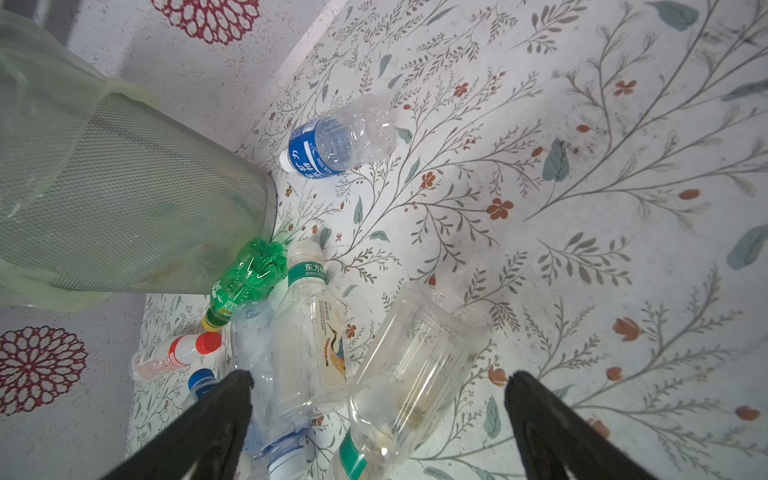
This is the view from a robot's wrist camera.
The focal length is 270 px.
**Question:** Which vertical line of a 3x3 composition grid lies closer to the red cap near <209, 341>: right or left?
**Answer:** left

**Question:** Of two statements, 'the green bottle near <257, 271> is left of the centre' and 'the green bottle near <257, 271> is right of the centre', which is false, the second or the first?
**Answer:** the second

